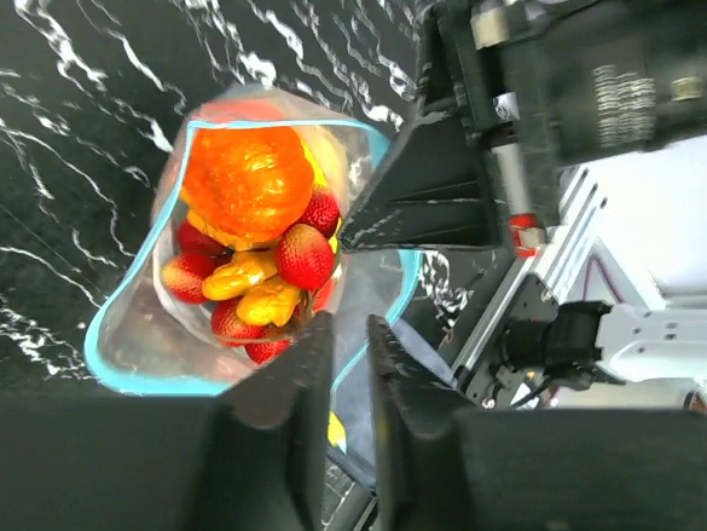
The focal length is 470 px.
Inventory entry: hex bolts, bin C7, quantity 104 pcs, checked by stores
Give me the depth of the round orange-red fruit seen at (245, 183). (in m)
~0.249 m

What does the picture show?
A robot gripper is over a black marbled surface, where an open clear bag with light blue edging holds red, orange and yellow produce-like items, with another robot arm at the right.

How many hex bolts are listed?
104 pcs

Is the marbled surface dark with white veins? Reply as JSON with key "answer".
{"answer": "yes"}

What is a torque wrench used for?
It tightens a bolt or nut to a set torque.

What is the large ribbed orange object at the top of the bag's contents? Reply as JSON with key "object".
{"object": "pumpkin"}

